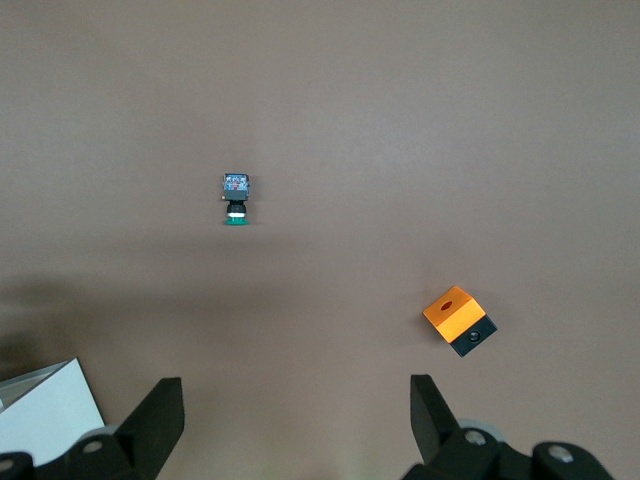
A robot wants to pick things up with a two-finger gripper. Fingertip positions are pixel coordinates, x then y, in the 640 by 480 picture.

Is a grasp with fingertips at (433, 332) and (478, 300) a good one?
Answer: Yes

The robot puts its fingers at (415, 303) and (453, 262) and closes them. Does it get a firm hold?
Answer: No

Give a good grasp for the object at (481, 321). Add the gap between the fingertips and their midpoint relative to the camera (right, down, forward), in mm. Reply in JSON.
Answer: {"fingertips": [[438, 340], [482, 303]], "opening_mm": 90, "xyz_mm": [218, 127, 611]}

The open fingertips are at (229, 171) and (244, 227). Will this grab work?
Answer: Yes

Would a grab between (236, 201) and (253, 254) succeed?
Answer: No

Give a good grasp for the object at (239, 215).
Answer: [[220, 200], [257, 199]]

